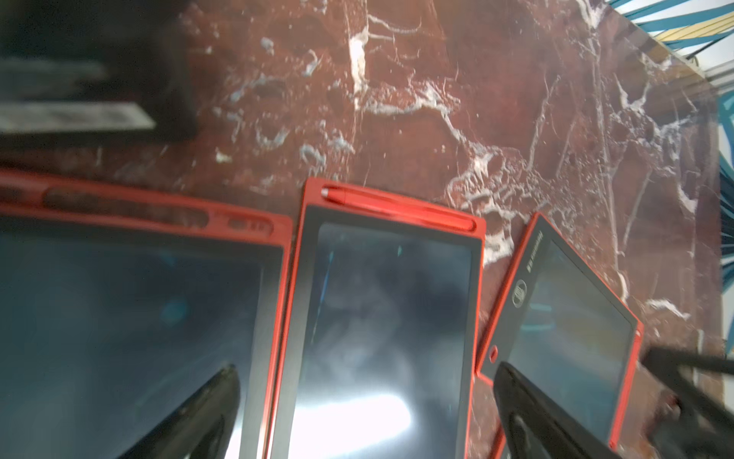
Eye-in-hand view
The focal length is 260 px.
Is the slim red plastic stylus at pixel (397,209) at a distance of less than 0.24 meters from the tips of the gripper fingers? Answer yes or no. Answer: Yes
